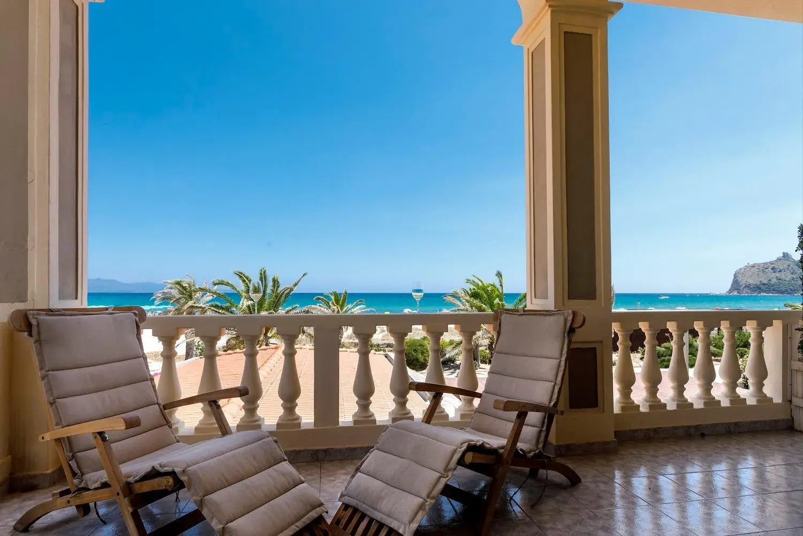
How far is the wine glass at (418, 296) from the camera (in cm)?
541.0
